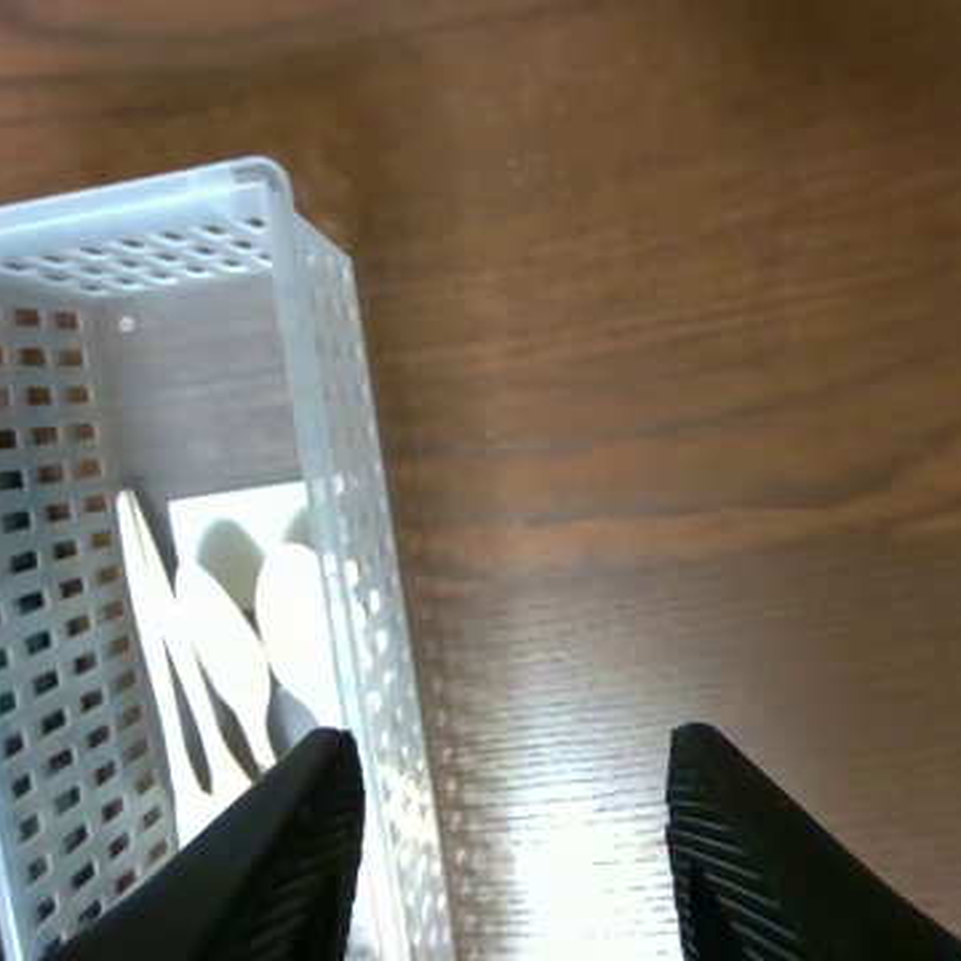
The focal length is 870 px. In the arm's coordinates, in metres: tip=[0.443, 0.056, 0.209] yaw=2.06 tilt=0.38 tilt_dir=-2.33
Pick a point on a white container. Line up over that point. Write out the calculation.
White container: pixel (124, 318)
Spot straight below the gripper: (581, 534)
Error right in the image ≈ -0.170 m
Error up in the image ≈ 0.078 m
Image right, in the arm's axes = (cos(yaw), sin(yaw)) = (cos(2.06), sin(2.06)) = (-0.470, 0.883)
Image up, in the arm's axes = (-sin(yaw), cos(yaw)) = (-0.883, -0.470)
Move = error right * image right + error up * image up = -0.170 * (-0.470, 0.883) + 0.078 * (-0.883, -0.470) = (0.011, -0.187) m
Goal = tip + move = (0.443, 0.056) + (0.011, -0.187) = (0.454, -0.131) m
Length of the move = sqrt(0.011^2 + (-0.187)^2) = 0.187 m
Lined up already (within 0.02 m)? 0.187 >= 0.02, so no
